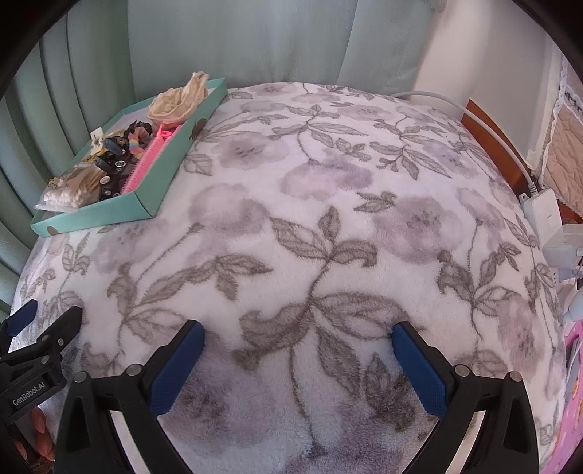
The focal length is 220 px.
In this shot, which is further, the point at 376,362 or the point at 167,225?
the point at 167,225

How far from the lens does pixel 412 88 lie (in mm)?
273

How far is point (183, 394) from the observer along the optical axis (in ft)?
0.29

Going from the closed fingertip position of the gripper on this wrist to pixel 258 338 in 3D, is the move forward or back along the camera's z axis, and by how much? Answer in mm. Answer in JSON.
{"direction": "back", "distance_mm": 24}

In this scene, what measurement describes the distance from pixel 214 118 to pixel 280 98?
0.10m

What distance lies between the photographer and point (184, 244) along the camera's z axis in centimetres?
13.5

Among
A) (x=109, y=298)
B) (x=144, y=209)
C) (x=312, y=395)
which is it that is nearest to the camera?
(x=312, y=395)

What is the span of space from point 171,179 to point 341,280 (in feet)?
0.54

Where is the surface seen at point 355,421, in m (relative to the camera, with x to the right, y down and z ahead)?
(0.028, 0.077, 0.082)

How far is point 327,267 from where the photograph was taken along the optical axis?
125 millimetres

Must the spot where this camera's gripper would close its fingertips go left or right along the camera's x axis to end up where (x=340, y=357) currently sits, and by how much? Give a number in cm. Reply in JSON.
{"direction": "right", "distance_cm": 2.1}

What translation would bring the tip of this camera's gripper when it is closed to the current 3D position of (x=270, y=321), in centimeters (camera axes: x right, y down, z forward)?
(-1.4, -0.4, -2.0)

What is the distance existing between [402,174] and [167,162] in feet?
0.66

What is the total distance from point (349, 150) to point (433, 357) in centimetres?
18.1

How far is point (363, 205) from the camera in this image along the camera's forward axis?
0.15m

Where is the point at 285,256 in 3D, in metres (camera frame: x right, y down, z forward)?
(-0.005, 0.000, 0.129)

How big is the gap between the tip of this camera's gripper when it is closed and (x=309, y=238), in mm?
48

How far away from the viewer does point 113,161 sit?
143mm

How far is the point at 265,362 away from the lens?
9.9 centimetres

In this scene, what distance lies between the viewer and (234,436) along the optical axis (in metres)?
0.08

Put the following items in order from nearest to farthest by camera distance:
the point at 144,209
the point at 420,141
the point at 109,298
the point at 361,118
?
the point at 109,298 → the point at 144,209 → the point at 420,141 → the point at 361,118

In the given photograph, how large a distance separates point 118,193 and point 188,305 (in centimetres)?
12.9

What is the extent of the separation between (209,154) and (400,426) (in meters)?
0.25

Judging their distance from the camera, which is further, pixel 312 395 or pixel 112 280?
pixel 112 280

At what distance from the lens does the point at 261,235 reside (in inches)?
5.40

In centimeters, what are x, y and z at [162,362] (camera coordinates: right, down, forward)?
(-5.1, 4.0, 6.8)

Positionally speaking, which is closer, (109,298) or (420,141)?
(109,298)
